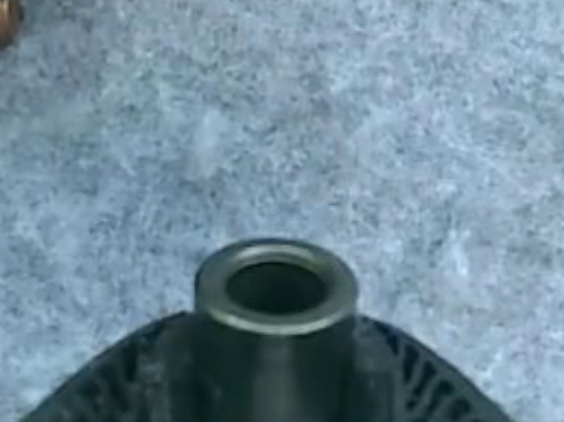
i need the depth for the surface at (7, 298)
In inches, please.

6.6 in

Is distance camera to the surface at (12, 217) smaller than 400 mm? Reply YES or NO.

YES

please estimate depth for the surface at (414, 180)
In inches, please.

6.2 in

